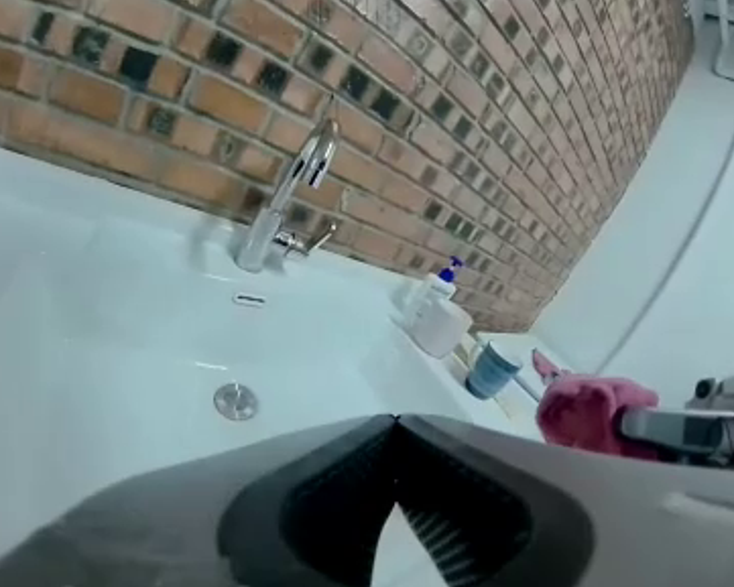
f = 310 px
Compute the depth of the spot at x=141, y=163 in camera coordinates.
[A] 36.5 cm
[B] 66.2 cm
A
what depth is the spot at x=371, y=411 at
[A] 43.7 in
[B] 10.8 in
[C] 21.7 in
C
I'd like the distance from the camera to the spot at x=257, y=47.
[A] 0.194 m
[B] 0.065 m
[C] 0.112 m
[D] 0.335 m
D
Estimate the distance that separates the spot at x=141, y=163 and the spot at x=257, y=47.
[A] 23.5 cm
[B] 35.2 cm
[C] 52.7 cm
A
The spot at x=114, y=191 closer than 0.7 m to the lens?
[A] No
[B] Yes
B
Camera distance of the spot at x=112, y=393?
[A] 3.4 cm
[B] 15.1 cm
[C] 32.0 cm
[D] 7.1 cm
C
